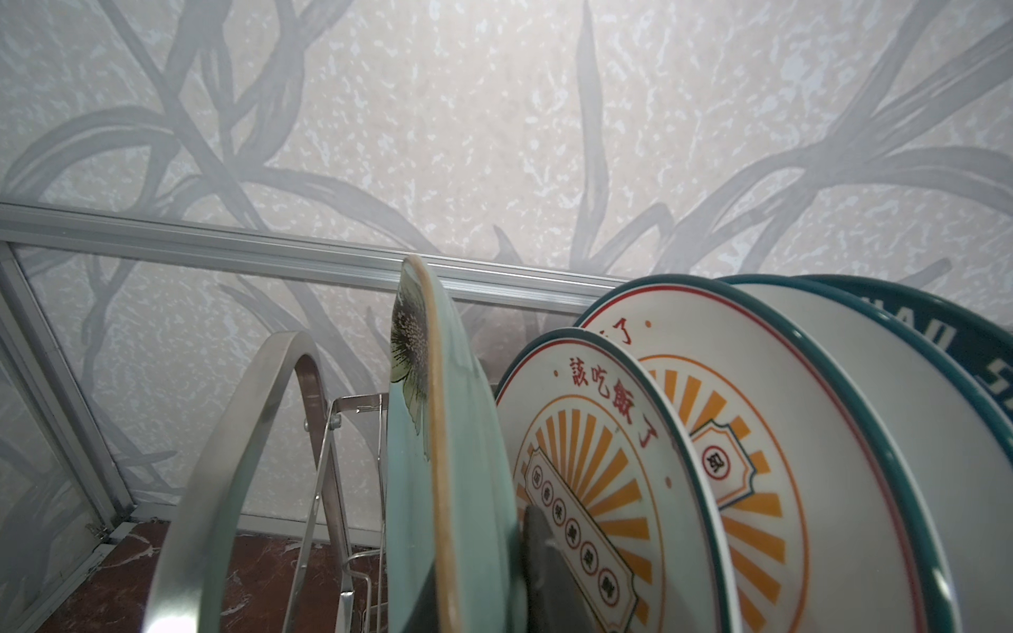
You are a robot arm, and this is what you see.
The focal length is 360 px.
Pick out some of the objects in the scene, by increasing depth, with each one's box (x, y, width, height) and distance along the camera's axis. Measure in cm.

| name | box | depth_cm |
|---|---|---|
| metal dish rack | [142, 332, 245, 301] | 8.6 |
| white plate | [578, 275, 381, 358] | 10.8 |
| white plate | [497, 328, 242, 305] | 15.6 |

